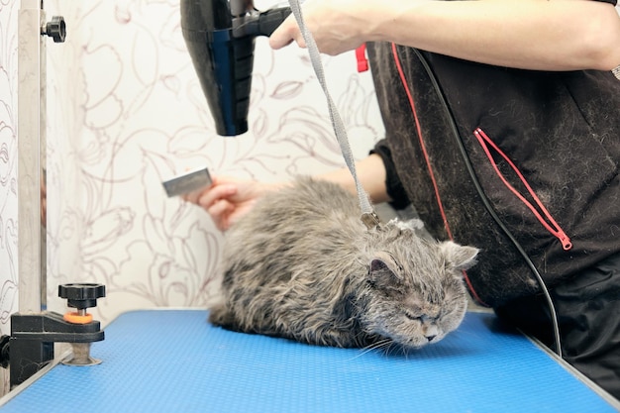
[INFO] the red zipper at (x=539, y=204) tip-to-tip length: 18 cm
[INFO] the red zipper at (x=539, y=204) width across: 2 cm
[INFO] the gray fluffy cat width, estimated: 19 cm
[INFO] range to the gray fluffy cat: 127 cm
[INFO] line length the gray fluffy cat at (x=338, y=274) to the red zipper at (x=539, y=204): 26 cm
